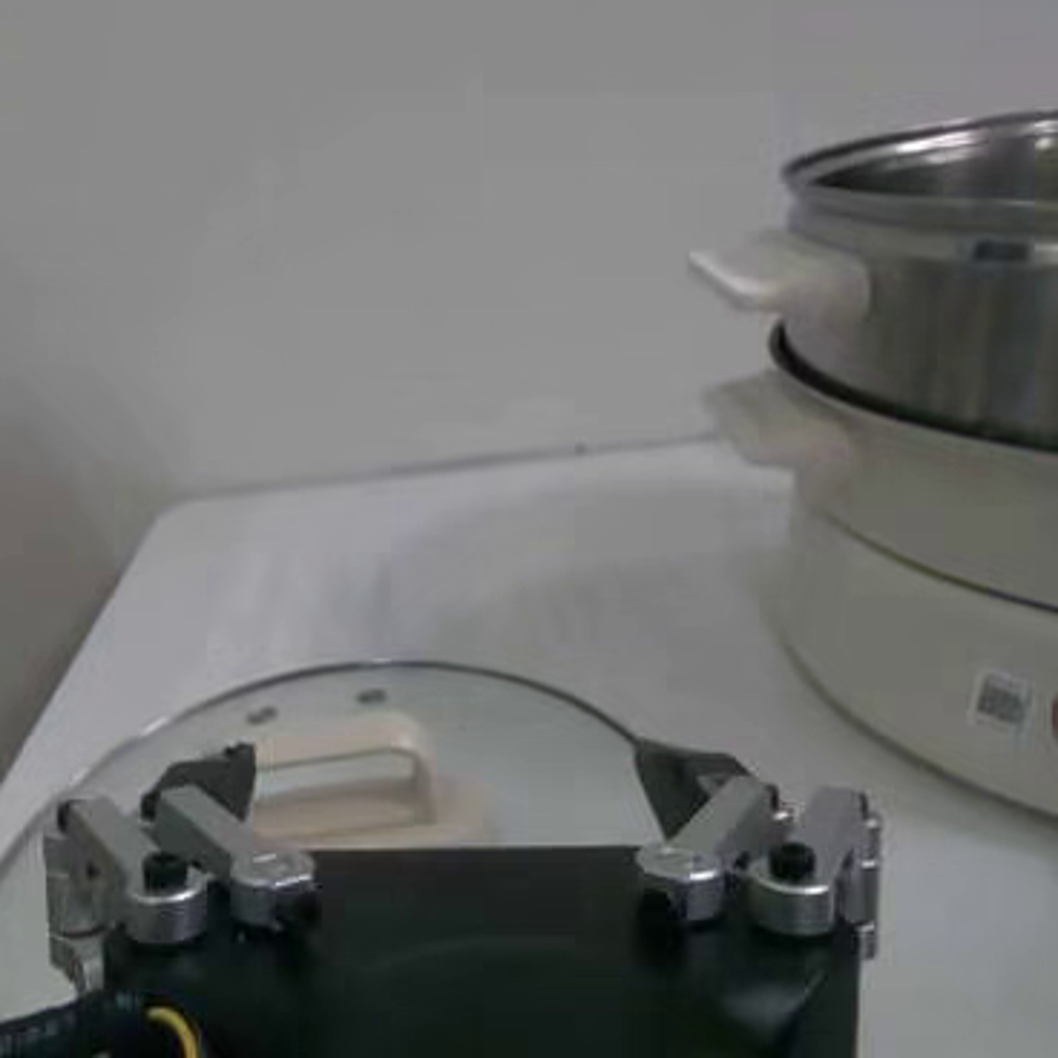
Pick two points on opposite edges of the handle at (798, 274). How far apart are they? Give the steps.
True span ≈ 6.9 cm
Endpoints: (690, 262), (870, 283)
Apparent span = √((870 − 690)² + (283 − 262)²) = 181 px
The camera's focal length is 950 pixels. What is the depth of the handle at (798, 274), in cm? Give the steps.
Depth = focal length × true span / apparent span = 950 × 6.9 / 181 = 36.2 cm
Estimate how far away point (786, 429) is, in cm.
36.1
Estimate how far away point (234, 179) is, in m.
0.643
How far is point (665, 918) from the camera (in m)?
0.147
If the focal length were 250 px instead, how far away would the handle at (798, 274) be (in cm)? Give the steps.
Depth = focal length × true span / apparent span = 250 × 6.9 / 181 = 9.5 cm
